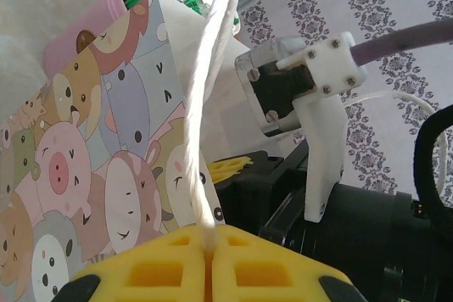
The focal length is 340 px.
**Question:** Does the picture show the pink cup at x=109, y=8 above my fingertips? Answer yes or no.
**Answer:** Yes.

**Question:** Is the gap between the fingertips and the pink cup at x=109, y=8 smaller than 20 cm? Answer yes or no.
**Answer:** No.

